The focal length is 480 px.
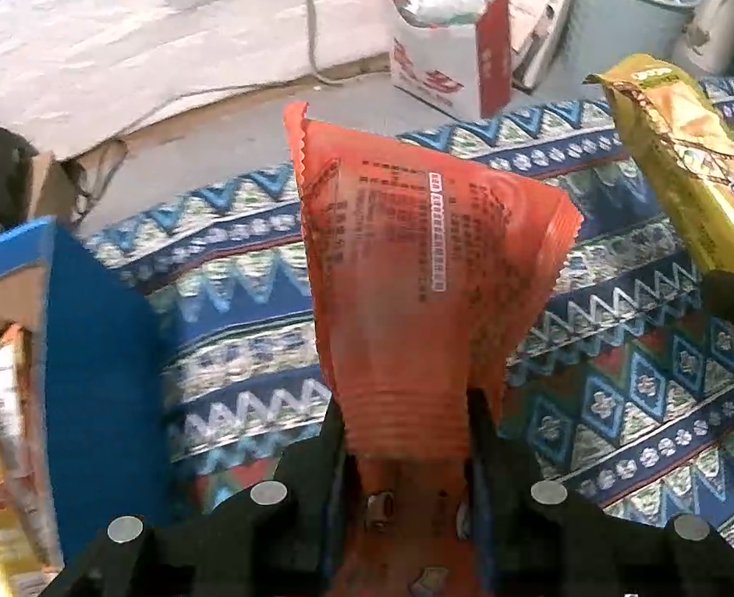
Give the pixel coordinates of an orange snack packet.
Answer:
(415, 268)

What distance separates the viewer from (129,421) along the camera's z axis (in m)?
0.215

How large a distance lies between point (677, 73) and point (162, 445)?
12.26 inches

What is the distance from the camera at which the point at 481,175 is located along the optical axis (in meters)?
0.131

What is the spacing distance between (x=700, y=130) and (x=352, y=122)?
746mm

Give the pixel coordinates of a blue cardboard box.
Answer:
(95, 346)

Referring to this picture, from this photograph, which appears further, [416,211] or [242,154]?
[242,154]

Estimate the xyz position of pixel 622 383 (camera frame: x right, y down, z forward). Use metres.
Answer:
(0.151, 0.052, 0.254)

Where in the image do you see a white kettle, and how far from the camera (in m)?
(727, 11), 0.672 m

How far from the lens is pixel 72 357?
0.583ft

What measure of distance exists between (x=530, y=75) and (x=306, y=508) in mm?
887

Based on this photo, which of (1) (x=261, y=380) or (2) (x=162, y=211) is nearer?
(1) (x=261, y=380)

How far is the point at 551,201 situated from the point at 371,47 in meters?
0.809

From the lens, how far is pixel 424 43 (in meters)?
0.615

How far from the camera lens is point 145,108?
2.599 ft

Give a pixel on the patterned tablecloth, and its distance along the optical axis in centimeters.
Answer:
(625, 378), 25.5 centimeters

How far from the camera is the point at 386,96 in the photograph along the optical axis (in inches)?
33.05

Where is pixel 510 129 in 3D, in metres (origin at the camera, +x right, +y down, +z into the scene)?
(0.097, -0.115, 0.302)

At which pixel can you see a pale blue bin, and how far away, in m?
(633,3), 0.566 m

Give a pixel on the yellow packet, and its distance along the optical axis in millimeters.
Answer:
(688, 167), 139 millimeters

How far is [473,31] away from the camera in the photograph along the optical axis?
57.1 centimetres

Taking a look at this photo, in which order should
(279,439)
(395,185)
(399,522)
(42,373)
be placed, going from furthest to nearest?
(279,439), (42,373), (395,185), (399,522)

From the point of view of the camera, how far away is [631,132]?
0.160 m
